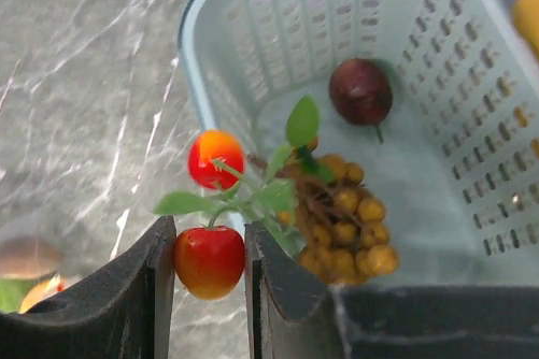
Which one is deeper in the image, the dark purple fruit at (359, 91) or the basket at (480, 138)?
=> The dark purple fruit is further away.
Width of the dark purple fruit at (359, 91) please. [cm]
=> Close to 5.5 cm.
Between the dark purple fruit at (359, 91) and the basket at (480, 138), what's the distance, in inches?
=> 4.2 in
